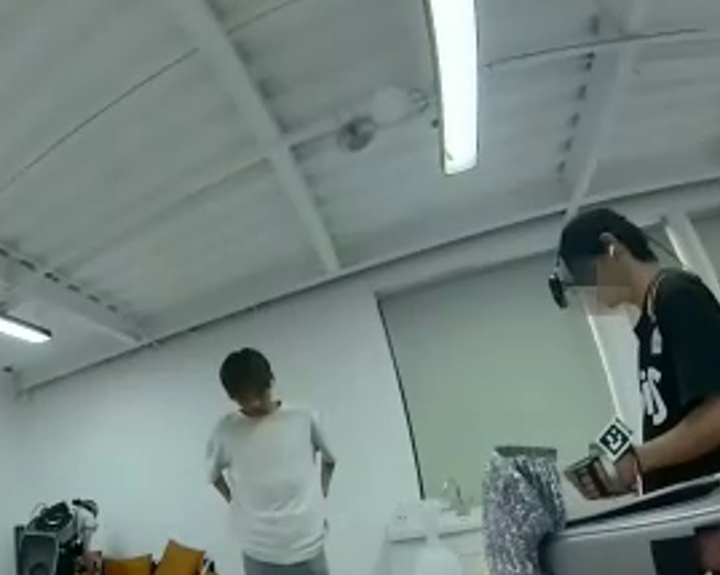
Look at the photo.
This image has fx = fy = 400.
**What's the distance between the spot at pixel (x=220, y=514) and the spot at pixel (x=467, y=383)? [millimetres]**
2165 millimetres

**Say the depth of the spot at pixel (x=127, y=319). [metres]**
3.181 metres

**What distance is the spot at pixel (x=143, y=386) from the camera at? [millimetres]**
3266 millimetres

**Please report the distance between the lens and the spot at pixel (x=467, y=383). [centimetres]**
315.9 centimetres

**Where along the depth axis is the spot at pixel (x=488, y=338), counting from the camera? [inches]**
129.5 inches

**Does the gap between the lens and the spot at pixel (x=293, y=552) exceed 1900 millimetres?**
no

